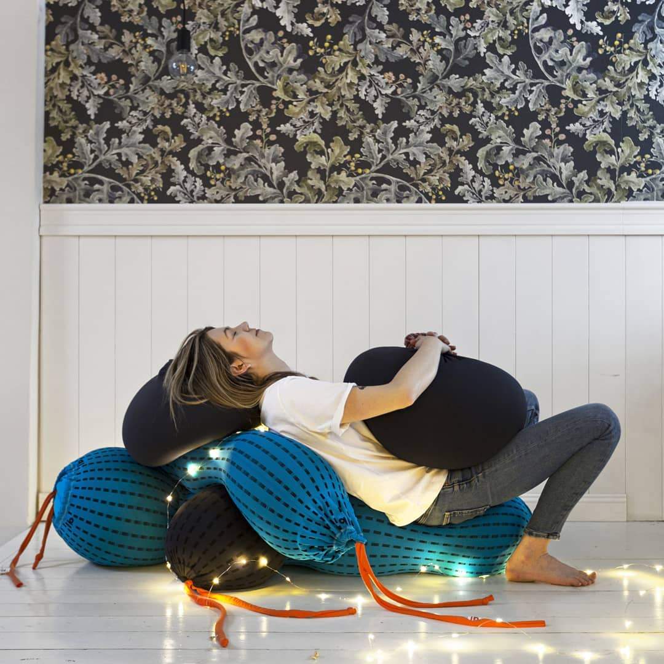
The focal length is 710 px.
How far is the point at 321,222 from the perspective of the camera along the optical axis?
8.45 ft

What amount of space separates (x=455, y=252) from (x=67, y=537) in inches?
62.1

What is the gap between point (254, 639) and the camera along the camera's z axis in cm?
144

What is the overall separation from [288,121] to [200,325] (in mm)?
809

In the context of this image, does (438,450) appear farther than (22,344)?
No

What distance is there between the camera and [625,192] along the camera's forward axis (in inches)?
102

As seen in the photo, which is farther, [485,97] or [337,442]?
[485,97]

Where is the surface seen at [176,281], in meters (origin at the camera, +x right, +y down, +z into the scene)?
(-0.57, -0.19, 2.60)

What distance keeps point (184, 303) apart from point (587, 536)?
5.27 ft

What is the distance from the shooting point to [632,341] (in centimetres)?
258

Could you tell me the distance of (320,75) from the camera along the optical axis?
102 inches

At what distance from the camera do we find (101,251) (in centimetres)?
260

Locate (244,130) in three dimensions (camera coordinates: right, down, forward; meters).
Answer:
(-0.32, -0.73, 2.59)

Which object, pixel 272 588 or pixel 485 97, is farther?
pixel 485 97

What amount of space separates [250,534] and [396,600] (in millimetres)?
398

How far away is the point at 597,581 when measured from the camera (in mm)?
1815

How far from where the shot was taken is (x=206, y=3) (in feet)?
8.46

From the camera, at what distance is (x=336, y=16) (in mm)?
2578

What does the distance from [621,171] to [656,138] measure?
0.57 ft

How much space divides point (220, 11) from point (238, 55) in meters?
0.17

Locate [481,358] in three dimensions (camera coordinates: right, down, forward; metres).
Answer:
(0.54, 0.10, 2.60)
